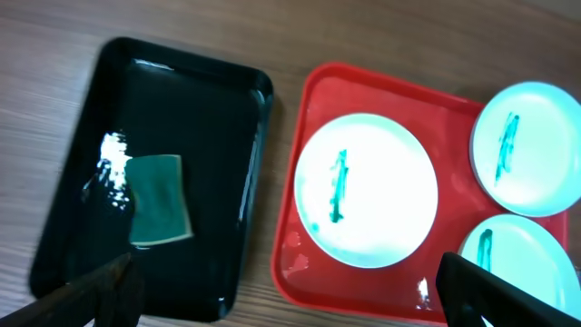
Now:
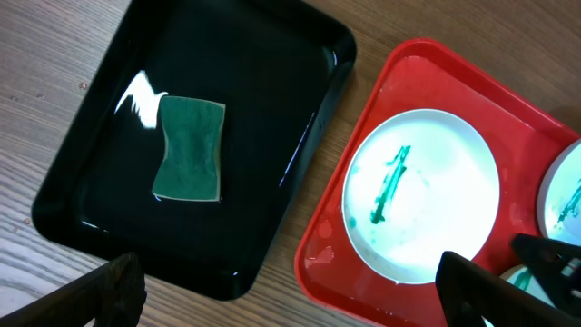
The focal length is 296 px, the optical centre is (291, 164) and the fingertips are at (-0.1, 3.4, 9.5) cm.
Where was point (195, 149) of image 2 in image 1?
[160, 195]
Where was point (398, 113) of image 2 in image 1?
[326, 125]
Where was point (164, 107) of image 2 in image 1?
[129, 168]
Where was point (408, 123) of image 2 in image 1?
[337, 130]
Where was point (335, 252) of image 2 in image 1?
[308, 257]
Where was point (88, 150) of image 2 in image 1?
[70, 221]
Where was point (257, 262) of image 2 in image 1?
[234, 282]
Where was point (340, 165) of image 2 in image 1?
[289, 180]
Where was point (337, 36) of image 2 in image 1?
[254, 78]
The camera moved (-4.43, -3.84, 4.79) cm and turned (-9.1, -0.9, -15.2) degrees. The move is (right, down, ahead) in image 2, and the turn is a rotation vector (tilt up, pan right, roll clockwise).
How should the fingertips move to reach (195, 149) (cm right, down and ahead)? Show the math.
Same point in image 1: (160, 195)
Lens distortion: small
Without the rotation = (160, 195) rotated by (9.1, 0.9, 15.2) degrees = (167, 114)
Parallax in y = 114 - 149 = -35 px
Pixels from centre = 114 - 164 = -50 px
Depth = (focal length * move down - pixels from centre * move ahead) / parallax = (296 * (-3.84) - (-50) * 4.79) / (-35) = (-1136.64 - (-239.5)) / (-35) = -897.14 / (-35) = 25.6 cm
Right of the camera = (x - centre x) * depth / focal length = (195 - 291) * 25.6 / 296 = -8.3 cm
Down from the camera = (y - centre y) * depth / focal length = (149 - 164) * 25.6 / 296 = -1.3 cm
From the fingertips = (right, down, depth) - fingertips = (-8.3, -1.3, 25.6) - (-0.1, 3.4, 9.5) = (-8.2, -4.7, 16.1) cm
Between the fingers? no
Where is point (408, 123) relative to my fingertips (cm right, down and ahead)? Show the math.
Same point in image 1: (337, 130)
Lens distortion: small
Without the rotation = (337, 130) rotated by (9.1, 0.9, 15.2) degrees = (357, 96)
Parallax in x = 357 - 408 = -51 px
Pixels from centre = 357 - 291 = 66 px
Depth = (focal length * move right - pixels from centre * move ahead) / parallax = (296 * (-4.43) - 66 * 4.79) / (-51) = (-1311.28 - 316.14) / (-51) = -1627.42 / (-51) = 31.9 cm
Right of the camera = (x - centre x) * depth / focal length = (408 - 291) * 31.9 / 296 = 12.6 cm
Down from the camera = (y - centre y) * depth / focal length = (123 - 164) * 31.9 / 296 = -4.4 cm
From the fingertips = (right, down, depth) - fingertips = (12.6, -4.4, 31.9) - (-0.1, 3.4, 9.5) = (12.7, -7.8, 22.4) cm
Between the fingers? no
